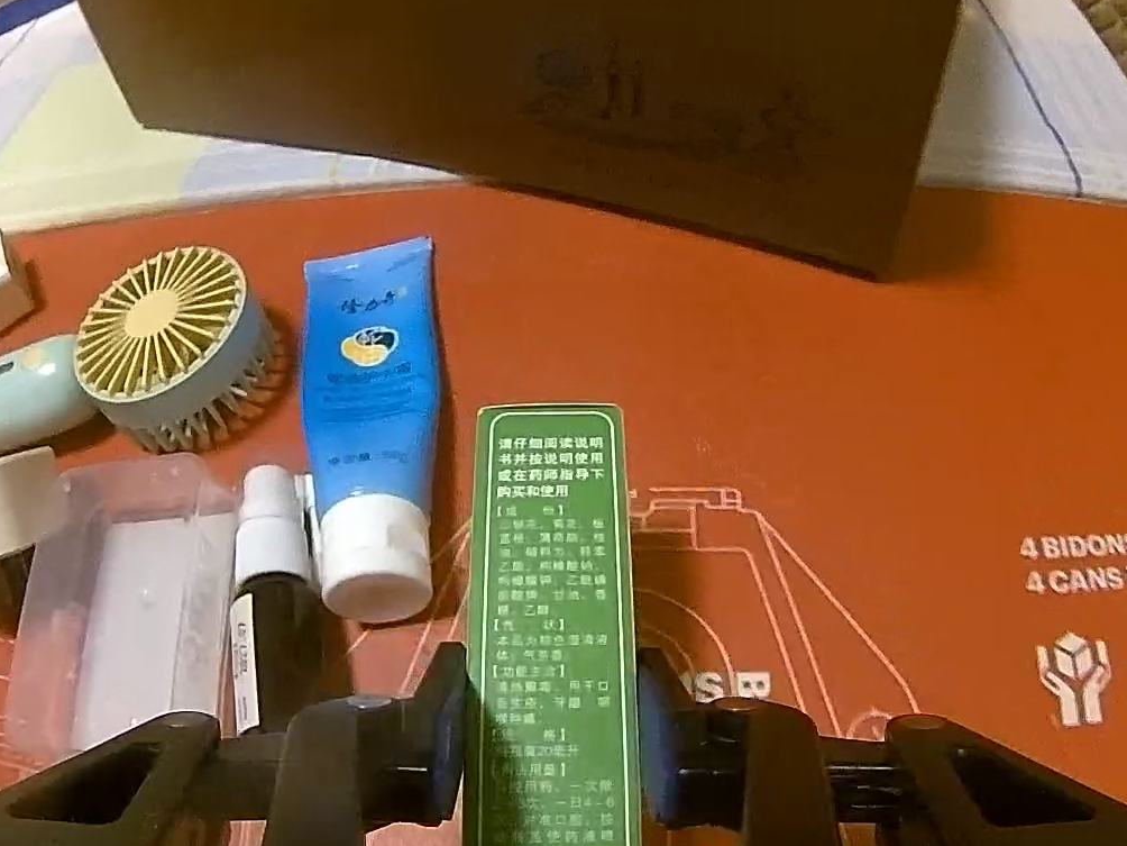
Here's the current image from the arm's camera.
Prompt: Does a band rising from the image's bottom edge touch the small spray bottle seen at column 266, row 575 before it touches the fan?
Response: yes

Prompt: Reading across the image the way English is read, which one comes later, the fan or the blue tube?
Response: the blue tube

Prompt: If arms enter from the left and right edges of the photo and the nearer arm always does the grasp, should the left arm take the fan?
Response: yes

